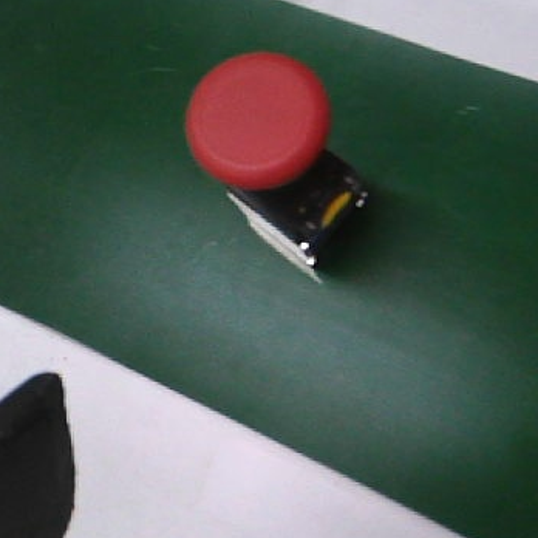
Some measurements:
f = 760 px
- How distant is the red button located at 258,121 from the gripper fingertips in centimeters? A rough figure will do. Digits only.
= 8
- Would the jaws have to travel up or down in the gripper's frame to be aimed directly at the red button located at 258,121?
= up
